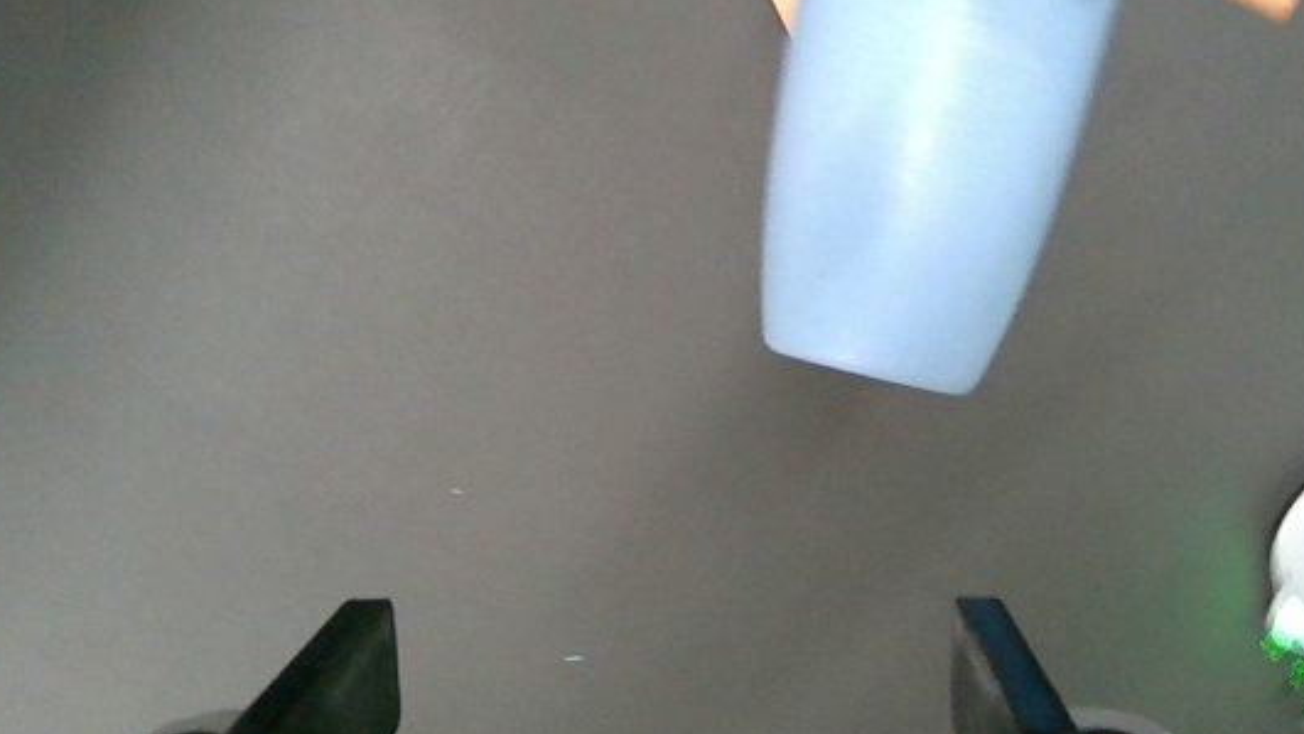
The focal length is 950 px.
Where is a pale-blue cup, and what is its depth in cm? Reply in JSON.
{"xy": [961, 1], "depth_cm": 20.7}
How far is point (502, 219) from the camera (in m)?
0.570
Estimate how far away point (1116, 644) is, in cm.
66.9
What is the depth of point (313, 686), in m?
0.123
